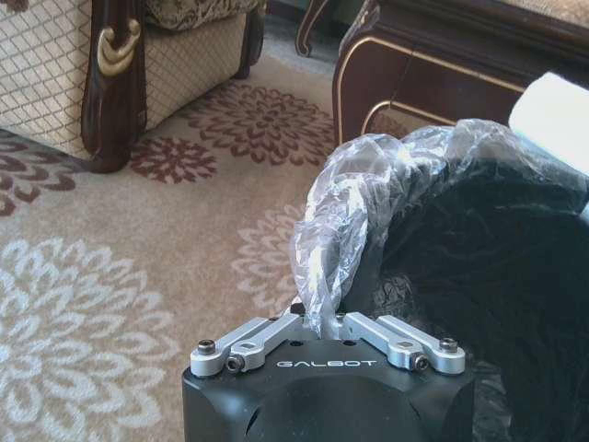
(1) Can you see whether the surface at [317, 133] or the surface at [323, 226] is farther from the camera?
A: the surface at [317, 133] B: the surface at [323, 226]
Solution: A
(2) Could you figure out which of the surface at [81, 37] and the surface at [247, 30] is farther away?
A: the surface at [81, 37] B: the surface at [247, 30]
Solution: B
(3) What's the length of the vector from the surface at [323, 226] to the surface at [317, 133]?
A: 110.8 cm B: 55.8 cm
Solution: A
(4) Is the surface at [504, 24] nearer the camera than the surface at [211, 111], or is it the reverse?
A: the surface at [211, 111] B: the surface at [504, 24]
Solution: B
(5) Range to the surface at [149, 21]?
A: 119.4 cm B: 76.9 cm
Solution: B
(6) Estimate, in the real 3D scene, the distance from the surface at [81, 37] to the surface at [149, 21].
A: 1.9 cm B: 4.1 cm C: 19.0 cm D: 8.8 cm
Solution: C
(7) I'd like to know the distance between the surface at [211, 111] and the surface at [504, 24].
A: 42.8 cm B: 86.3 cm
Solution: B
